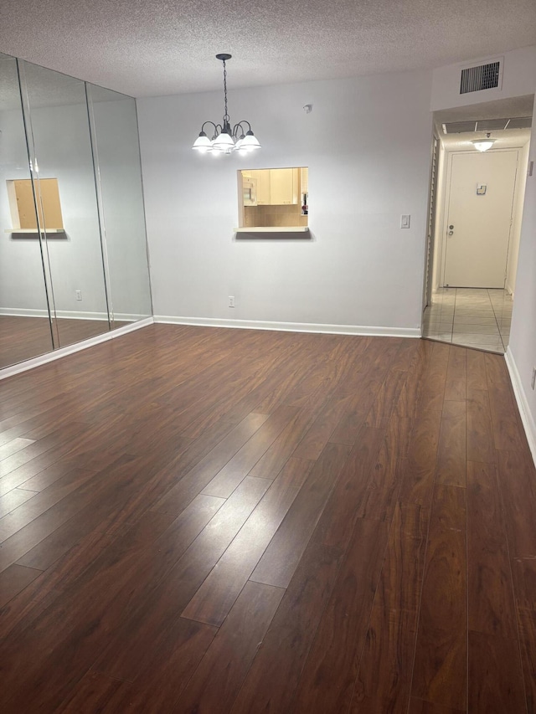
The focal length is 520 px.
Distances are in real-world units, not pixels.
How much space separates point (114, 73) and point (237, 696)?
5.21 m

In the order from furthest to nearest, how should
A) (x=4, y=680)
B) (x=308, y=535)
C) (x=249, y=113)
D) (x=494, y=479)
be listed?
(x=249, y=113), (x=494, y=479), (x=308, y=535), (x=4, y=680)

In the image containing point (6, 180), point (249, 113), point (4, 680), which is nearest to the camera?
point (4, 680)

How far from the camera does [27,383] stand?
434cm

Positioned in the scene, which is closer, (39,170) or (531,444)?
(531,444)

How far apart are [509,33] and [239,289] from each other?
11.7ft

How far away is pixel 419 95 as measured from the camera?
5.14m

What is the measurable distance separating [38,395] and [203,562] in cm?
257

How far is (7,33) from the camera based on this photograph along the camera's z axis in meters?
3.76

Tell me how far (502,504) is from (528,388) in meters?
1.21

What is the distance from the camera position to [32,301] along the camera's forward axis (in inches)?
188

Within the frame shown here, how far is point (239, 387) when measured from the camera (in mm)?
4168

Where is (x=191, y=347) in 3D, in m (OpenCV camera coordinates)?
(-0.80, -0.10, 5.45)

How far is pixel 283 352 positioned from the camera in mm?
5180

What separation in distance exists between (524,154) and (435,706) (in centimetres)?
918

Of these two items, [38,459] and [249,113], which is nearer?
[38,459]

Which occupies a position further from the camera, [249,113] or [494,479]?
[249,113]

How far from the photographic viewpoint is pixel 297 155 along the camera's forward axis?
567cm

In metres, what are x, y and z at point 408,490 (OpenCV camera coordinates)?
(0.69, 0.65, 2.56)

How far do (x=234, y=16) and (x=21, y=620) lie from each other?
3691mm

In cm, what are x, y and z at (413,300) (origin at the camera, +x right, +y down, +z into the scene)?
(157, -62, 565)

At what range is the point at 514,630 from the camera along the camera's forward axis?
1.68m

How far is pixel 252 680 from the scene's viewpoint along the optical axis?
1.52 metres
